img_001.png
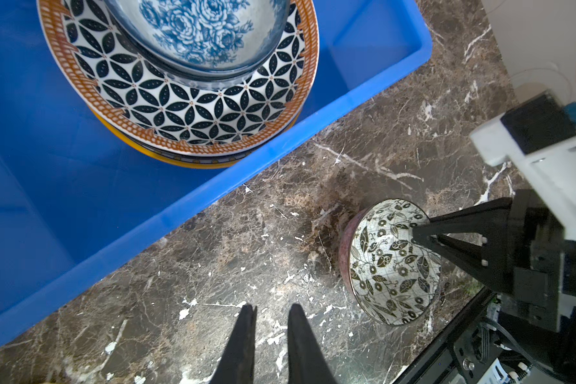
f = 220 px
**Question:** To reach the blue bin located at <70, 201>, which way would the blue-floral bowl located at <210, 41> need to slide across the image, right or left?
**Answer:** left

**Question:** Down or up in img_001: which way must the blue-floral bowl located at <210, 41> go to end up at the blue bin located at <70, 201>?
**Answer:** down

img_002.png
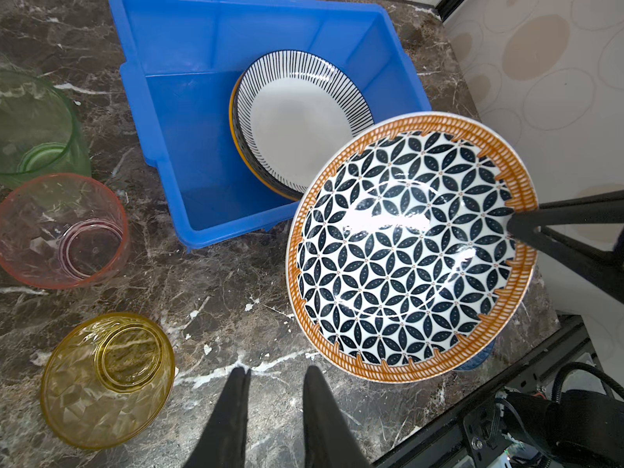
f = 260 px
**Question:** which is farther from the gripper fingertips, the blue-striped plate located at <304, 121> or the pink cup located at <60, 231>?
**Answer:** blue-striped plate

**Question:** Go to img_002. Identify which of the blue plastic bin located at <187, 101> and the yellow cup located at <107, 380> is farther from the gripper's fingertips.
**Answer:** blue plastic bin

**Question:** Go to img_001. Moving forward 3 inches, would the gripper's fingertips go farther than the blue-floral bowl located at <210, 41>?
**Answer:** No.

